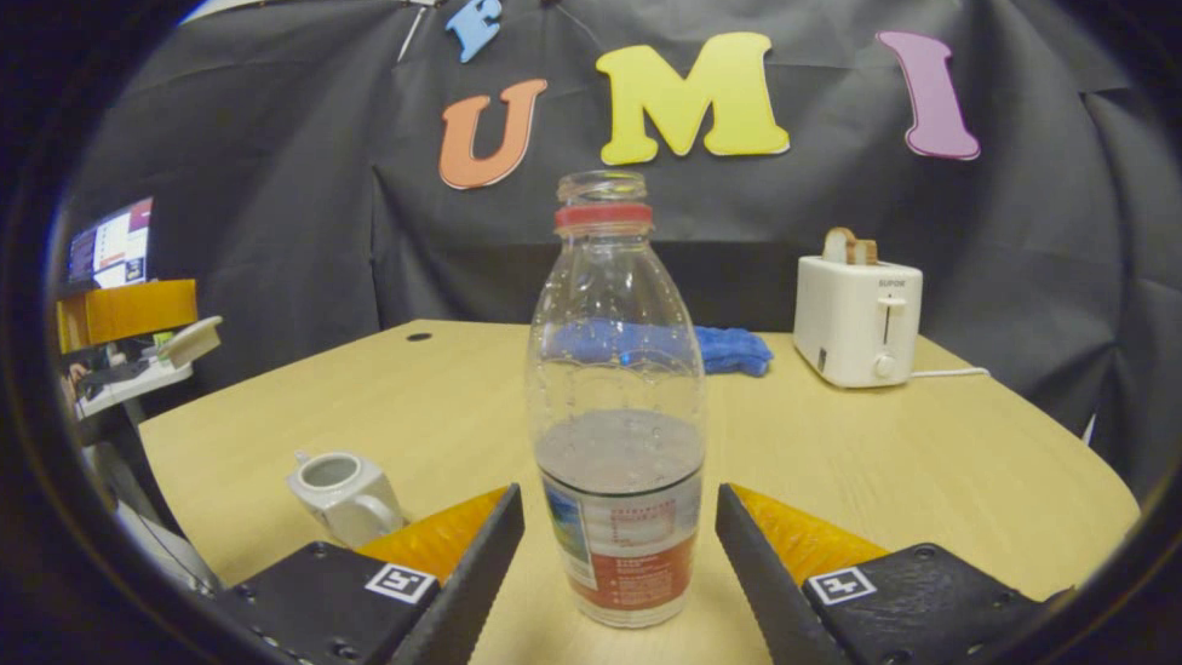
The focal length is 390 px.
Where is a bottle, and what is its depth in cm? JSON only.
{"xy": [615, 363], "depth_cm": 11.5}
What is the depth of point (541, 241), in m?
0.769
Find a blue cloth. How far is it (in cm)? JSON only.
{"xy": [734, 351], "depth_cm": 53.0}
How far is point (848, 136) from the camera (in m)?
0.499
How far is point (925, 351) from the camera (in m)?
0.494
